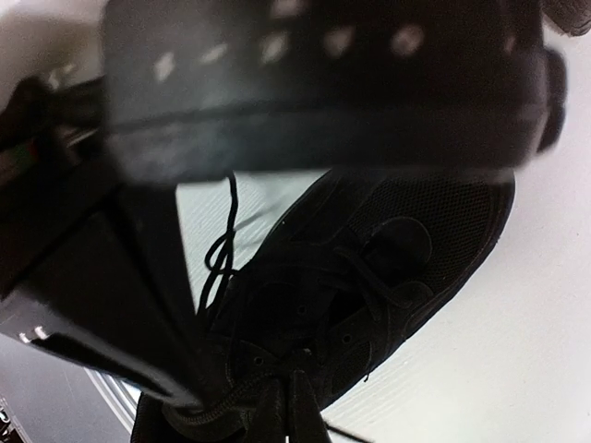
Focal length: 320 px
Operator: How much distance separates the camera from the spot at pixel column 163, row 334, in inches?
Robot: 2.9 in.
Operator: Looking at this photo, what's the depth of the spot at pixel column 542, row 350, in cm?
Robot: 16.7 cm.
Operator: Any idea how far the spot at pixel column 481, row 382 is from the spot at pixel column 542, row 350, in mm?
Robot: 52 mm.
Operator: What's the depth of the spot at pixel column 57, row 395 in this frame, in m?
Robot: 0.315 m.
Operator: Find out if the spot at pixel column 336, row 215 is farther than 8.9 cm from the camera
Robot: Yes.
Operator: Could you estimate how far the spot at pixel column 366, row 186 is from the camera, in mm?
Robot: 149 mm.
